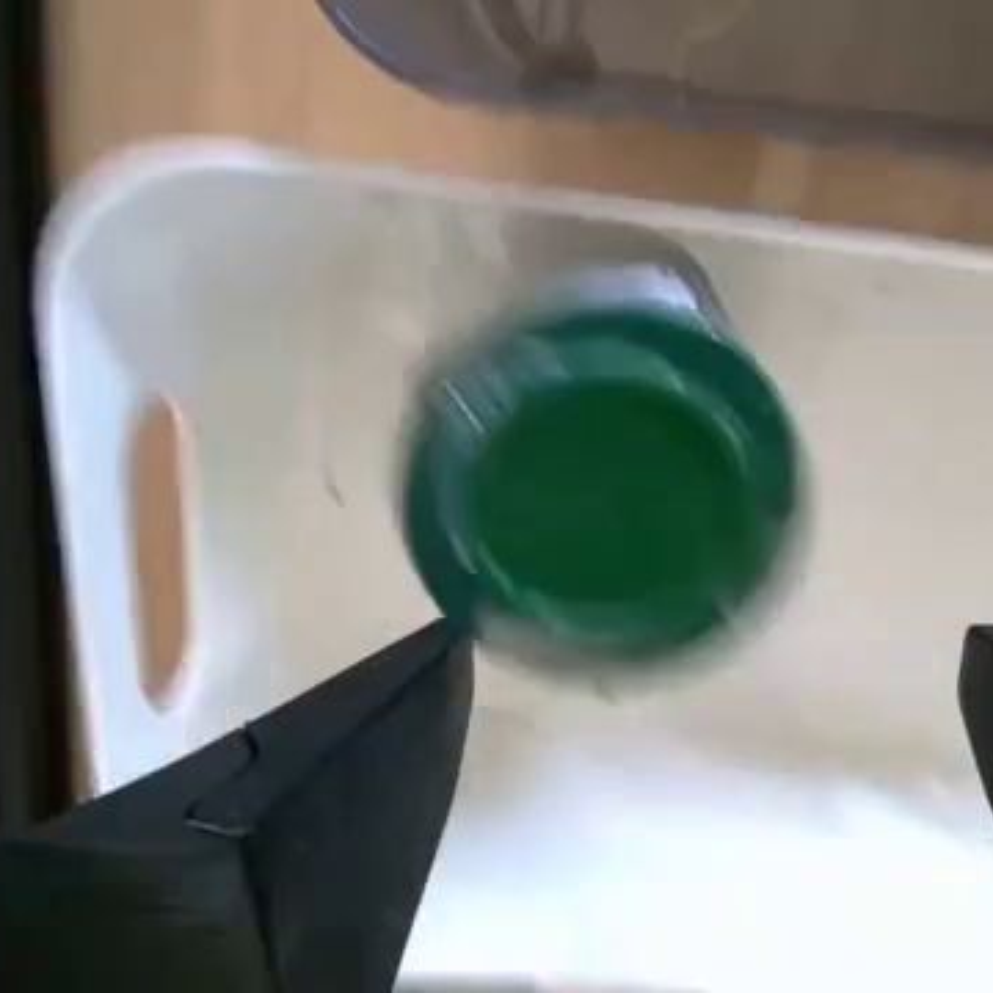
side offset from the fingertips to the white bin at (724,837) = 0.015 m right.
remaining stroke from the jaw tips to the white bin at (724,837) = 0.107 m.
